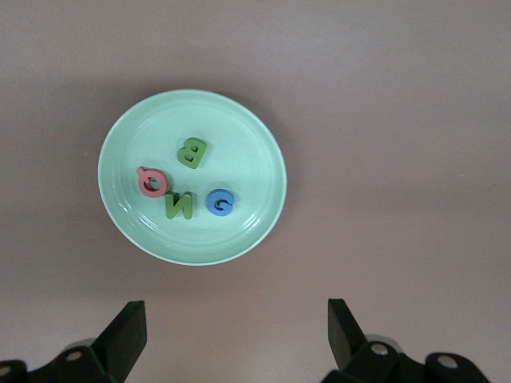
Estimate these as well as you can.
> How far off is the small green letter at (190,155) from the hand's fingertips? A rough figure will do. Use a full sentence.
The straight-line distance between the gripper tips and the small green letter at (190,155) is 21 centimeters.
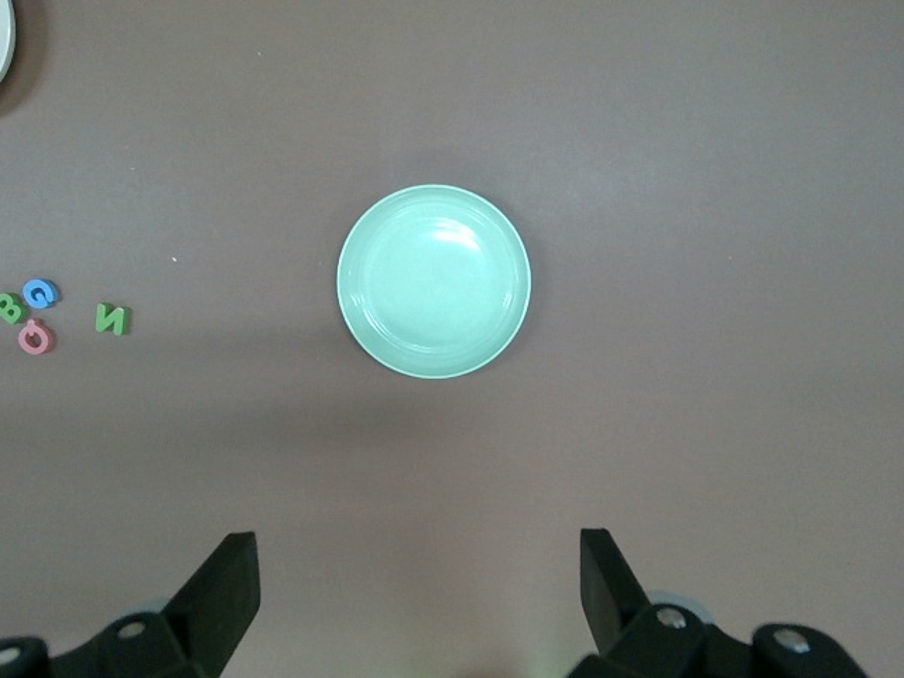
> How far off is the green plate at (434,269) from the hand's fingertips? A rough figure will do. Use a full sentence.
The straight-line distance between the gripper tips and the green plate at (434,269) is 44 centimeters.
